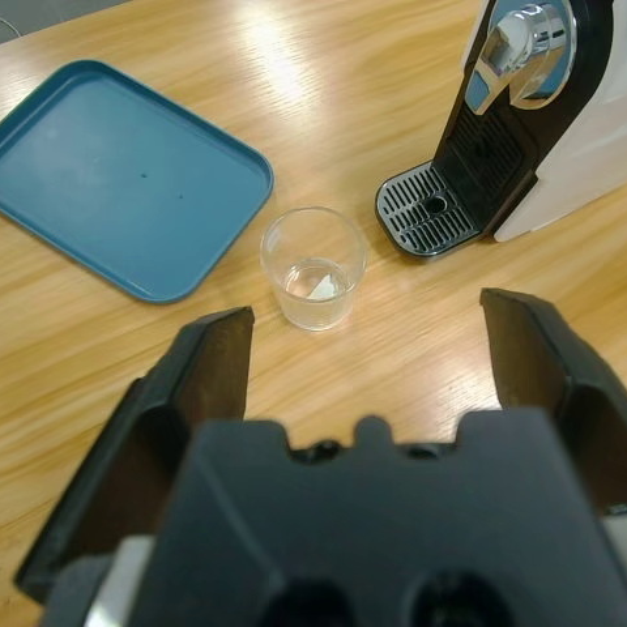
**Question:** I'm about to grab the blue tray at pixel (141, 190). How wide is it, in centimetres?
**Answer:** roughly 23.6 centimetres

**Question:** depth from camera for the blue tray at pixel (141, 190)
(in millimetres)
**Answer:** 347 millimetres from the camera.

